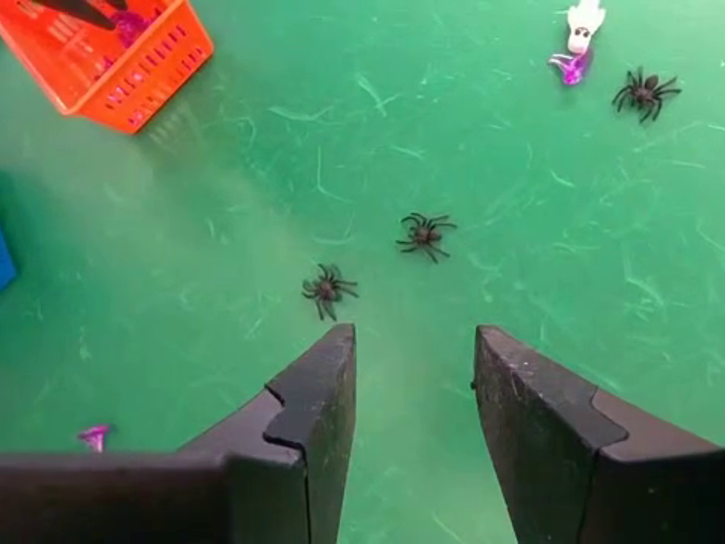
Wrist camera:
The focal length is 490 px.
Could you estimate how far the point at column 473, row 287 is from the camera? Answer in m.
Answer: 0.268
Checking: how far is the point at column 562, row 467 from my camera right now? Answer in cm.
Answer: 6.6
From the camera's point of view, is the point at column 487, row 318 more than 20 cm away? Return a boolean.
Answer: true
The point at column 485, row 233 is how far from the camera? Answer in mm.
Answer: 273
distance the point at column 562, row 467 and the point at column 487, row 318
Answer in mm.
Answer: 200
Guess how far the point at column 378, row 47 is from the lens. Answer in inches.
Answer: 12.8
